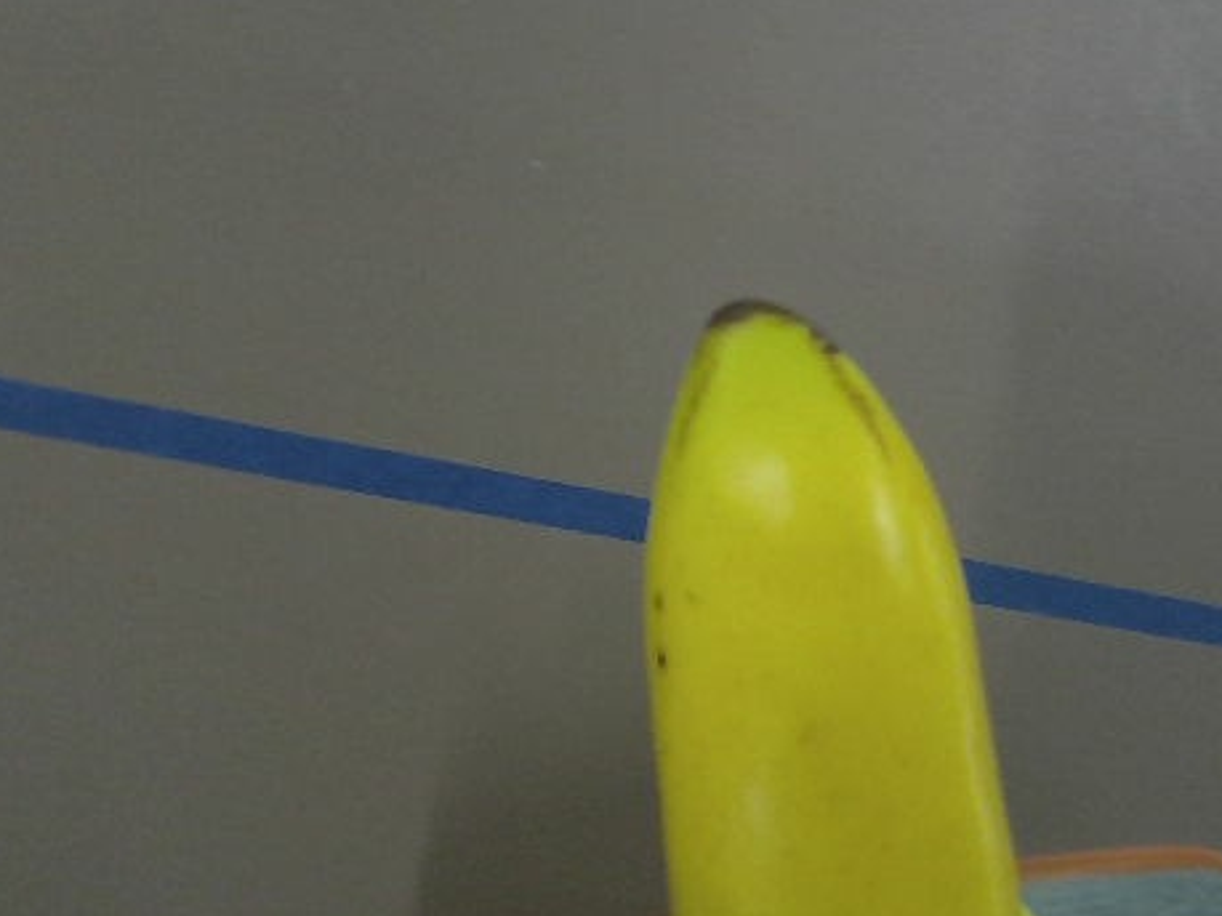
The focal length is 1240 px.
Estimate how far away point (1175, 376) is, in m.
0.309
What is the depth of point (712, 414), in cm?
13.5
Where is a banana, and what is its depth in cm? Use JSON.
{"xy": [839, 850], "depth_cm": 11.8}
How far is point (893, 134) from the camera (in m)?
0.304
